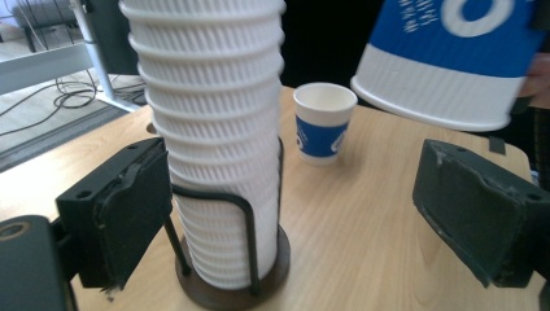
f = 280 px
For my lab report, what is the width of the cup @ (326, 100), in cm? About 6.4 centimetres.
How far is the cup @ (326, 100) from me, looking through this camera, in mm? About 384 millimetres.
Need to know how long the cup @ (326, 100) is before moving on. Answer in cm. About 10.9 centimetres.
